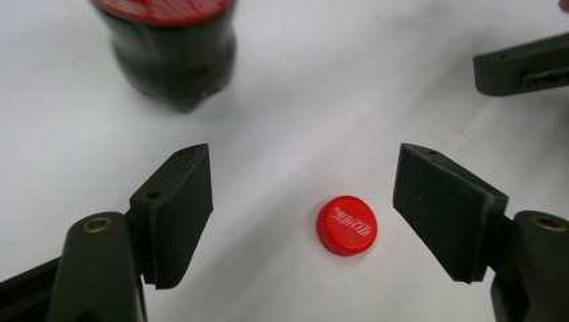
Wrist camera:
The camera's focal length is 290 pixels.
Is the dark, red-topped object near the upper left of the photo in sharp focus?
No, it appears blurred.

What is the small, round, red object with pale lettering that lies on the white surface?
It is a bottle cap.

Would pixel [470, 239] be more than 6 inches from the camera in this shot?
nope

Need depth of pixel [363, 188] from the camera. I need it in inches. Roughly is fine.
7

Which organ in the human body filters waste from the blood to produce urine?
The kidney

What's the camera's distance to the cap located at [346, 226] in inches? Roughly is fine.
6

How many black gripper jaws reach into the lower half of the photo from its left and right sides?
There are two black gripper jaws.

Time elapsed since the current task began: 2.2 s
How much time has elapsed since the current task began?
2.2 s

